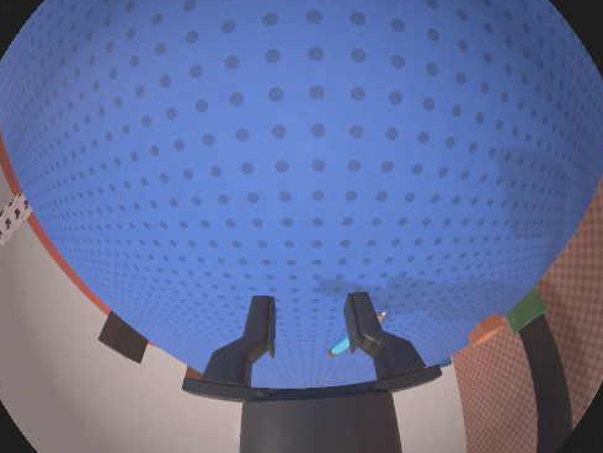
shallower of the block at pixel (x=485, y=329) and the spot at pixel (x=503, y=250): spot at pixel (x=503, y=250)
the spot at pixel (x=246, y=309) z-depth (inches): 6
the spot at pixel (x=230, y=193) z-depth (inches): 3
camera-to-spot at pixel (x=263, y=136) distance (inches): 3
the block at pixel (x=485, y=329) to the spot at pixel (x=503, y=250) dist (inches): 6
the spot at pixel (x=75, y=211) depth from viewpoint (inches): 4
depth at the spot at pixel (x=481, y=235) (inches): 4
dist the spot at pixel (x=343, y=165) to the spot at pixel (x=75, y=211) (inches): 7
